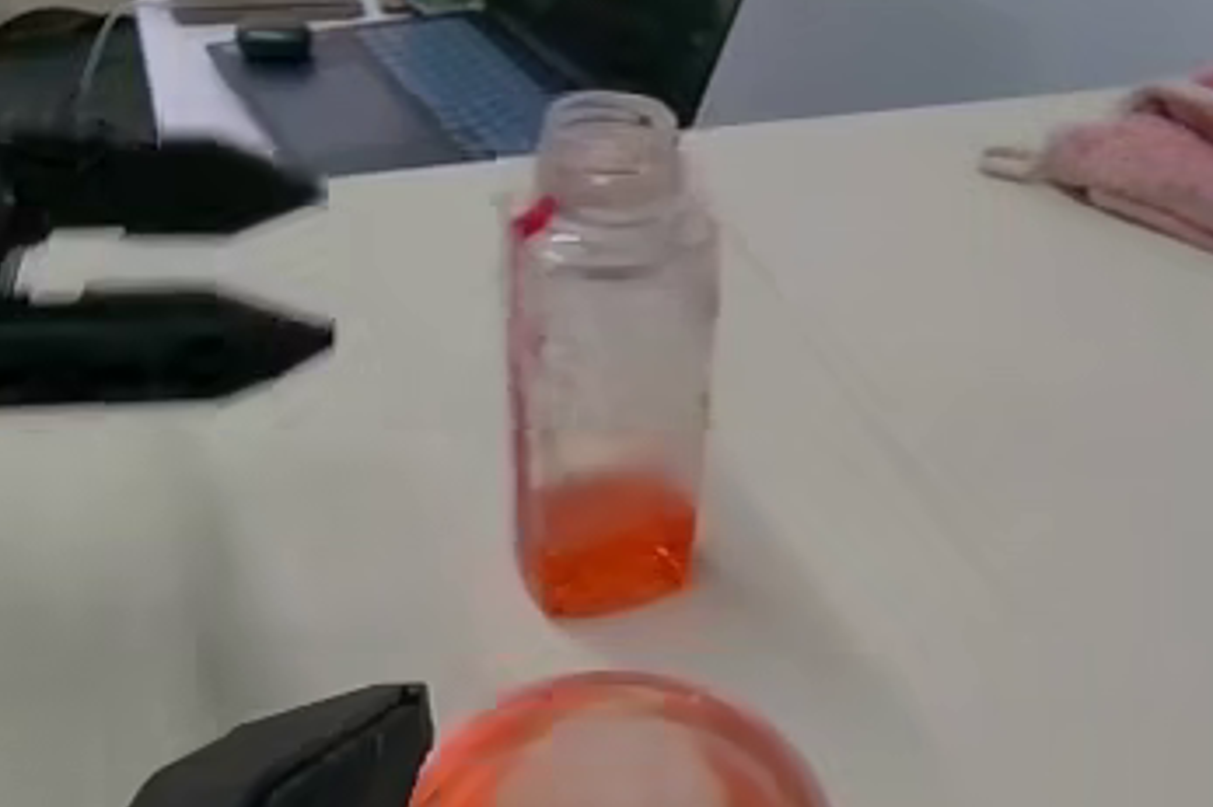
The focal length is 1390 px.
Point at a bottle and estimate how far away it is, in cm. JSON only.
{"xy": [609, 302], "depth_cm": 36.3}
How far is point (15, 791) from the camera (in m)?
0.367
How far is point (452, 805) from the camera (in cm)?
18.0
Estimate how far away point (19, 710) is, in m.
0.387
